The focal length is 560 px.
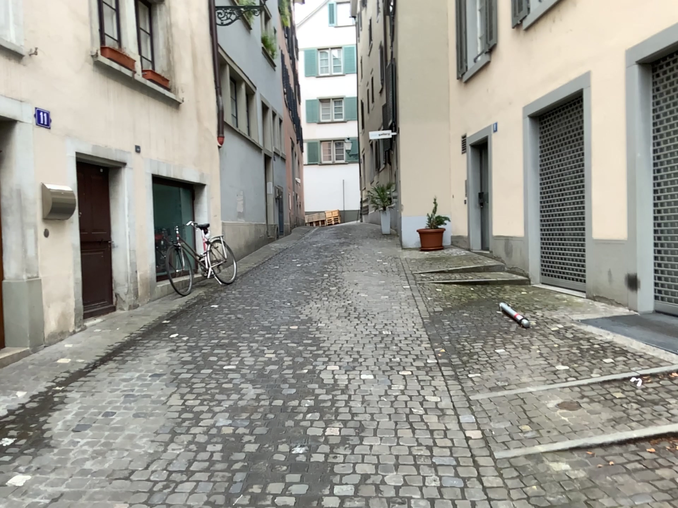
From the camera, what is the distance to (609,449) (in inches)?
114

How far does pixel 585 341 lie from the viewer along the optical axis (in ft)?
15.2

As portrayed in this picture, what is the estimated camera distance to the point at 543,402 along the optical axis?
11.5 ft

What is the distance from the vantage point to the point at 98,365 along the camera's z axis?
456cm

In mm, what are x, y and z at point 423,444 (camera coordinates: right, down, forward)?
(495, 1043, 3080)

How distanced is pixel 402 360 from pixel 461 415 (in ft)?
3.71

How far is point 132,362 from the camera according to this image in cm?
462

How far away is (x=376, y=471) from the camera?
2.81m

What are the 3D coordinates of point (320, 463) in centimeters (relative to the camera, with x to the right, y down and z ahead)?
(-7, 108, 290)

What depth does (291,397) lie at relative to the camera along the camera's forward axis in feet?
12.5

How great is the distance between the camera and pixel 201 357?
4719mm

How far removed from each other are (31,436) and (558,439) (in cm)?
295

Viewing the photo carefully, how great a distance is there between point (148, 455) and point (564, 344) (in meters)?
3.33

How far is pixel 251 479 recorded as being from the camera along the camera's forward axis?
2762mm

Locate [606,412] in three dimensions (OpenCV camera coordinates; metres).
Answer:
(1.60, 0.93, 3.29)
